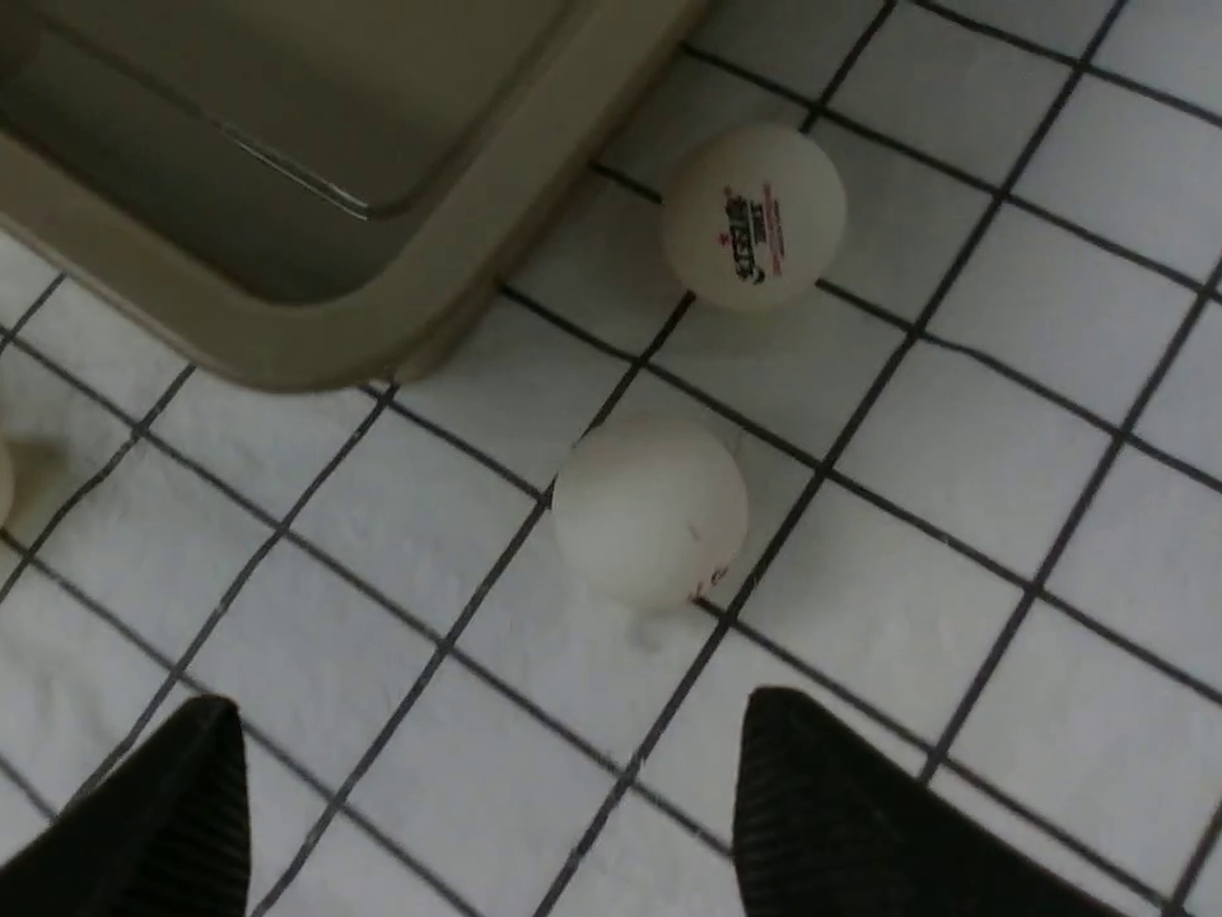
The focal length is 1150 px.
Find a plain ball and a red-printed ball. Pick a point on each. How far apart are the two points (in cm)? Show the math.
Plain ball: pixel (652, 510), depth: about 24.1 cm
Red-printed ball: pixel (755, 217), depth: about 25.2 cm
Offset in the image plane: about 6.8 cm
Depth offset = 25.2 - 24.1 = 1.1 cm
Distance = sqrt(offset in the image plane^2 + depth offset^2) = sqrt(6.8^2 + 1.1^2) = 6.9 cm
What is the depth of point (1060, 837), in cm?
23.8
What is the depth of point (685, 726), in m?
0.256
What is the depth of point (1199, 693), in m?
0.243
